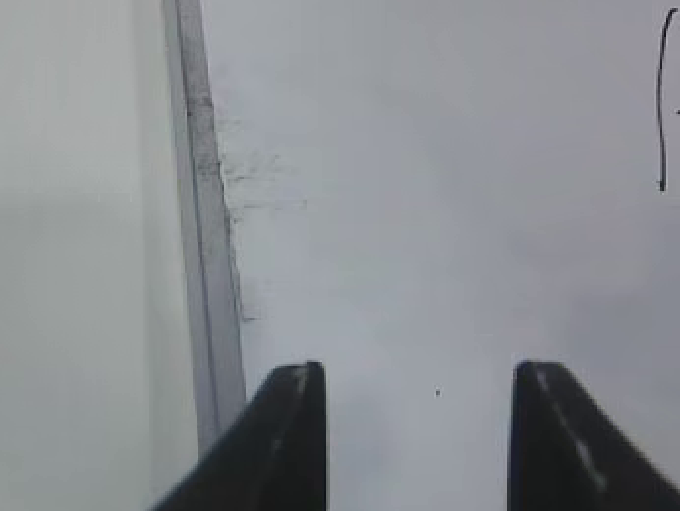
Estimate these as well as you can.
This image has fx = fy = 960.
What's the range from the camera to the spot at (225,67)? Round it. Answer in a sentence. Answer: The range from the camera to the spot at (225,67) is 0.44 m.
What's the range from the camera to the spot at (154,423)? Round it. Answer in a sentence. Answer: The range from the camera to the spot at (154,423) is 0.35 m.
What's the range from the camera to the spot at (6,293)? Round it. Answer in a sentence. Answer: The range from the camera to the spot at (6,293) is 0.38 m.
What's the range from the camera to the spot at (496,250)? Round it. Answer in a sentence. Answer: The range from the camera to the spot at (496,250) is 0.39 m.
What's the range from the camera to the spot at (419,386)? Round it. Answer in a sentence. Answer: The range from the camera to the spot at (419,386) is 0.35 m.
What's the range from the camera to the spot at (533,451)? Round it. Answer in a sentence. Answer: The range from the camera to the spot at (533,451) is 0.10 m.
